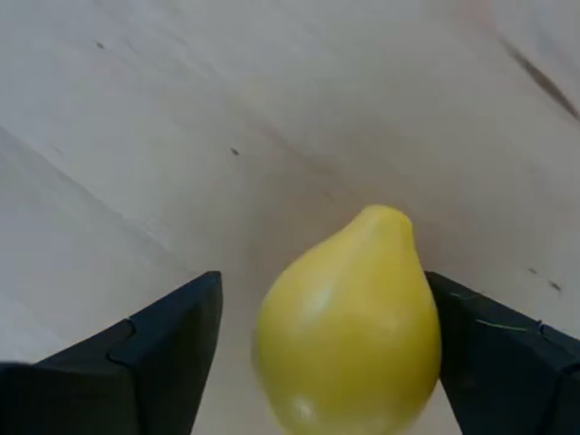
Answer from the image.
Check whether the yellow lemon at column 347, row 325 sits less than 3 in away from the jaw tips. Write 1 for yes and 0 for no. 1
